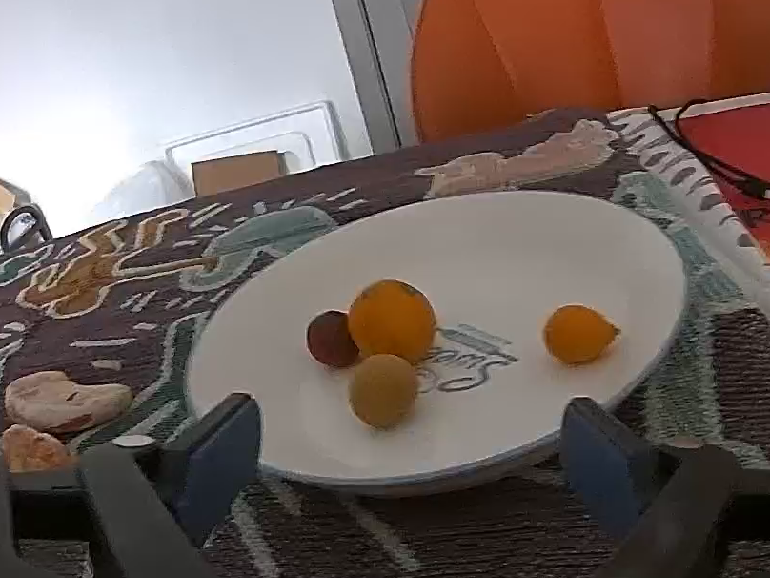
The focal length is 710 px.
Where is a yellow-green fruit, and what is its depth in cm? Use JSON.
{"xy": [381, 390], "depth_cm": 26.2}
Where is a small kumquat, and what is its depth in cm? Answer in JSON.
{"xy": [577, 333], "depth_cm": 26.7}
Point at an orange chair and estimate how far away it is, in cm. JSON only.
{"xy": [613, 17], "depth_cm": 79.3}
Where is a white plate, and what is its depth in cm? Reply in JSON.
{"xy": [622, 255], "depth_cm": 29.7}
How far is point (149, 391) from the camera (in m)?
0.342
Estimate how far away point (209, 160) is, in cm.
182.6
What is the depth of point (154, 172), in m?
1.739
